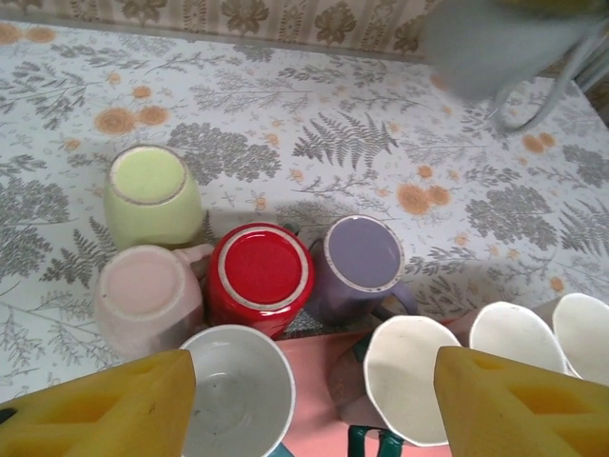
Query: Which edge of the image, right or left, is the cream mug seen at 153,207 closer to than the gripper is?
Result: Left
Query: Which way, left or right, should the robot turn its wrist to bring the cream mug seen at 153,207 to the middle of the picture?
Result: Left
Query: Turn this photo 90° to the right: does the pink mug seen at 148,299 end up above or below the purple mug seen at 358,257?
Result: Above
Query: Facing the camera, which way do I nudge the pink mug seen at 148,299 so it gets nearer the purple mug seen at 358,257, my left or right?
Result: Left
